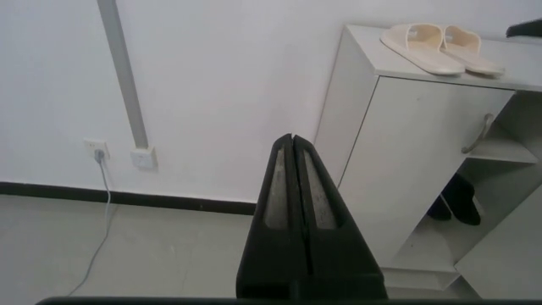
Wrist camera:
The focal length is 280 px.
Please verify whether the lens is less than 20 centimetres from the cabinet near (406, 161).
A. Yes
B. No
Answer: B. No
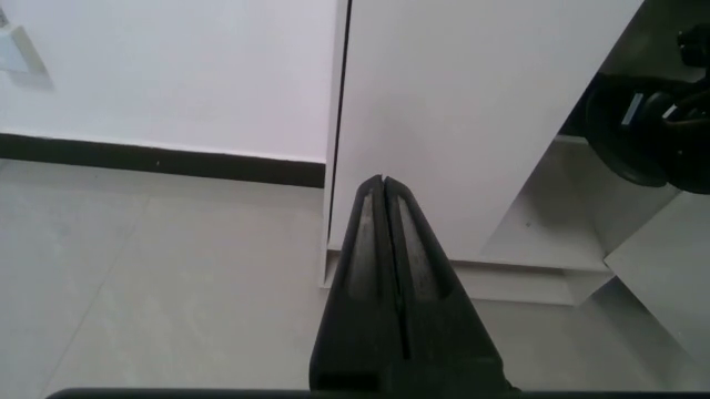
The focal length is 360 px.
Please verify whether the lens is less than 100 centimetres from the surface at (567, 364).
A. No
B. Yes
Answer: B. Yes
